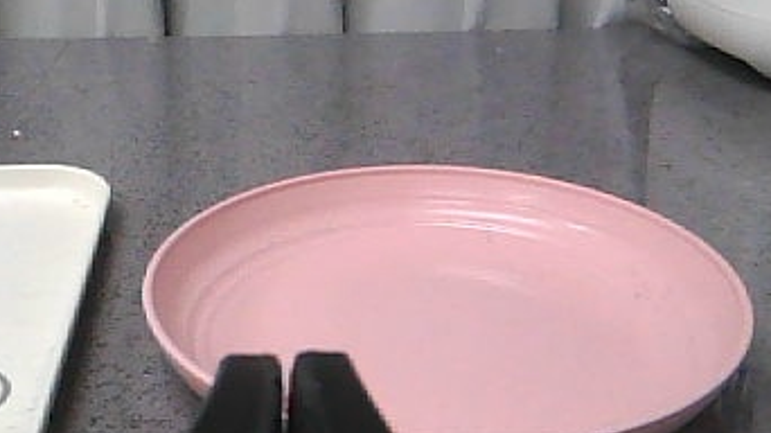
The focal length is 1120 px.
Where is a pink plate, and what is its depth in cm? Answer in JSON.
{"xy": [530, 325], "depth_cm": 39.0}
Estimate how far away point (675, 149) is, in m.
0.568
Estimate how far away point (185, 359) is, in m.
0.328
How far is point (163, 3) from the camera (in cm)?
80.4
